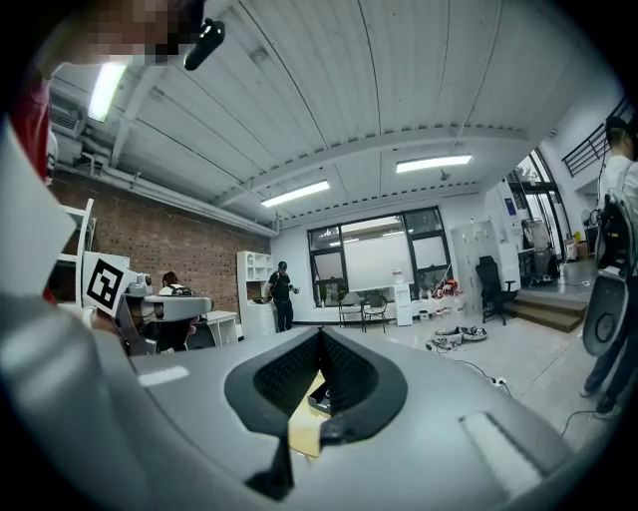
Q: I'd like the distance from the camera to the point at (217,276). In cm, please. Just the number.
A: 256.0
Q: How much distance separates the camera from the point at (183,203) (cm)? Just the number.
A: 184.8
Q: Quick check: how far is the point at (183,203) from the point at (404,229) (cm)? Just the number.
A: 449.1
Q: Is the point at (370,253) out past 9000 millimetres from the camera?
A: no
